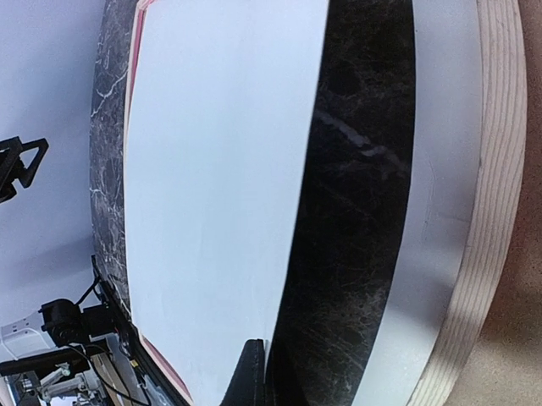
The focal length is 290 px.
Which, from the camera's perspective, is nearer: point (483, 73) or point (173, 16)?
point (483, 73)

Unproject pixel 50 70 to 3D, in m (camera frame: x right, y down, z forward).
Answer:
(-0.466, -0.291, 0.469)

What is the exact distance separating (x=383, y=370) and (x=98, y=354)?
37.36 inches

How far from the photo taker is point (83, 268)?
625 mm

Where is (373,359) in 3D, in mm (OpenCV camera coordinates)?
(53, 74, 118)

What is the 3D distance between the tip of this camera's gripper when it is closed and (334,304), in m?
0.056

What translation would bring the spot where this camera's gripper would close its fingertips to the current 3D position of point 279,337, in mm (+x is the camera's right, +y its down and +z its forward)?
(9, 32, 76)

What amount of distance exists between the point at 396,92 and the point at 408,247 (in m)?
0.062

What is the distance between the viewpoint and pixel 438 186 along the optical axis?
0.093 meters

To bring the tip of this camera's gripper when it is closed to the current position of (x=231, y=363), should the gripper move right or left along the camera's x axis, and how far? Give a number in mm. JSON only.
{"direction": "left", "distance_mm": 25}

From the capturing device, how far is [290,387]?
0.063m

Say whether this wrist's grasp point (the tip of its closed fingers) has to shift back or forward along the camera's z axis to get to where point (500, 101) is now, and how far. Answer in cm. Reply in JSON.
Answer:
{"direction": "back", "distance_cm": 2.3}

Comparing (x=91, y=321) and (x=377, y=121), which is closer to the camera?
(x=377, y=121)

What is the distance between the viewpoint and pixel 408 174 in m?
0.104

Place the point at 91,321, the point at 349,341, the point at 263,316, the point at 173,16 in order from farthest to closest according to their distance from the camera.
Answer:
the point at 91,321 > the point at 173,16 > the point at 263,316 > the point at 349,341

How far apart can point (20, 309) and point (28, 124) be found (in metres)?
0.458

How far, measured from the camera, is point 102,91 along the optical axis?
1.458ft

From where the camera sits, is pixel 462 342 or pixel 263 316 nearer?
pixel 462 342

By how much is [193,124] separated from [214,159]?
0.038 m

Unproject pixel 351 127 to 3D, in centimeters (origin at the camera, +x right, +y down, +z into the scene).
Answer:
(3.9, -3.4, 12.0)

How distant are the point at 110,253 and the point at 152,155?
310 millimetres

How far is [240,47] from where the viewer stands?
158 millimetres

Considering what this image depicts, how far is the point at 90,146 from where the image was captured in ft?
1.793

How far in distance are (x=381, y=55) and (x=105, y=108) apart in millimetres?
465

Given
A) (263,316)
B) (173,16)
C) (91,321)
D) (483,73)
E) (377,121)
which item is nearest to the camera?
(483,73)

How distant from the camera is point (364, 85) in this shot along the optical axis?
0.370 ft

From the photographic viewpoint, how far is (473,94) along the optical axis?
0.077m
